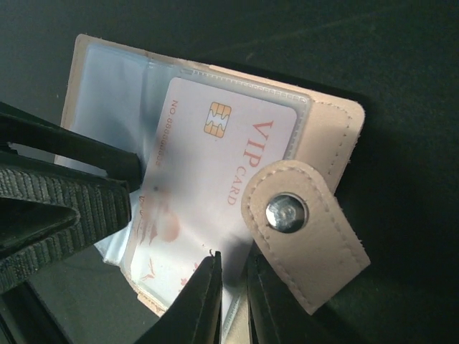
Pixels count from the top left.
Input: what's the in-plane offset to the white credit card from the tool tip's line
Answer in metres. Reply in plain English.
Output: Roughly 0.006 m left and 0.040 m up.
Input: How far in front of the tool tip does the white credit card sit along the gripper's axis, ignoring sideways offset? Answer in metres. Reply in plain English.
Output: About 0.025 m.
